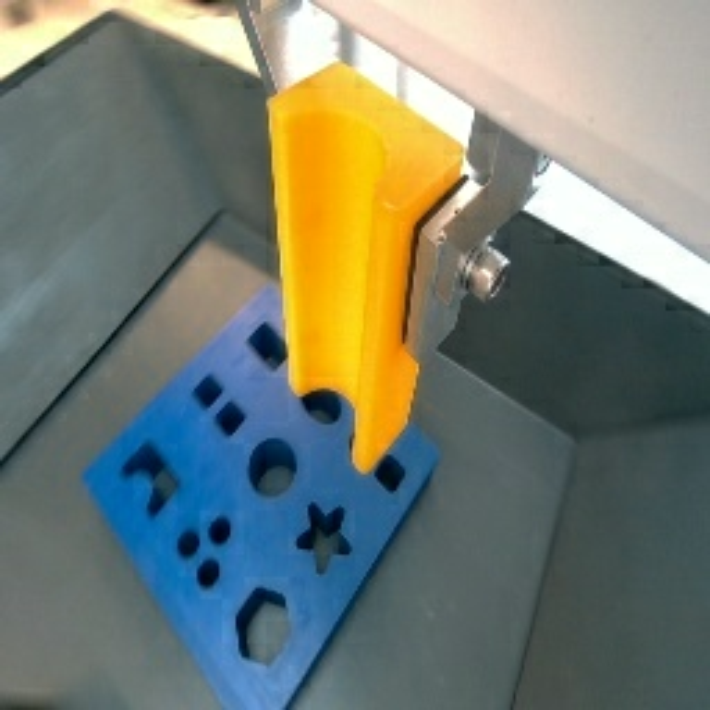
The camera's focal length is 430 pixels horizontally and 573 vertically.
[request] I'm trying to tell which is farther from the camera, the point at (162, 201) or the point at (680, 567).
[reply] The point at (162, 201).
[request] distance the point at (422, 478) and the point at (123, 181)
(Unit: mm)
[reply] About 430mm.
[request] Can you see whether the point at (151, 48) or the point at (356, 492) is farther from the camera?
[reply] The point at (151, 48).
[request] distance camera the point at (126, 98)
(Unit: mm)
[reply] About 521mm.
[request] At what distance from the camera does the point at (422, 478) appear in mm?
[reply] About 386mm.
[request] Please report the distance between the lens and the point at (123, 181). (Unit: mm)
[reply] About 513mm.
